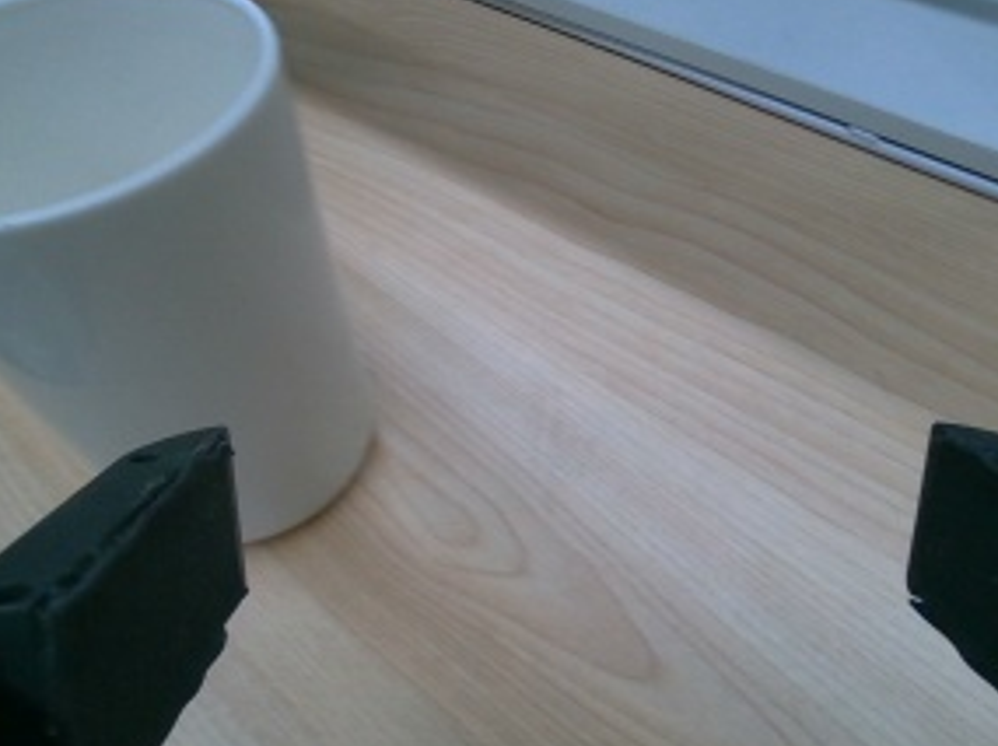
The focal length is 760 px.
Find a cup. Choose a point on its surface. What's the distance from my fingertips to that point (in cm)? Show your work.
Where the fingertips would meet: pixel (566, 443), depth ≈ 11.2 cm
Cup: pixel (47, 145), depth ≈ 14.8 cm
Ahead = object depth − fingertip depth = 14.8 − 11.2 = 3.6 cm
Right of the fingertips ≈ -9.9 cm
Down from the fingertips ≈ -5.6 cm
Total distance = √(ahead² + right² + down²) = √(3.6² + (-9.9)² + (-5.6)²) = 11.9 cm
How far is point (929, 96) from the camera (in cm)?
25.1
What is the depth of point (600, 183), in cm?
25.8
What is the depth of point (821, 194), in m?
0.25
